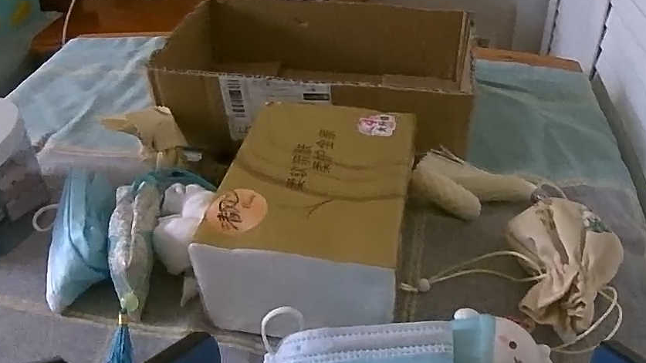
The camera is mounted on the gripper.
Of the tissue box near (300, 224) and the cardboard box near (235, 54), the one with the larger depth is the cardboard box.
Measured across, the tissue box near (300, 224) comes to 0.093 m.
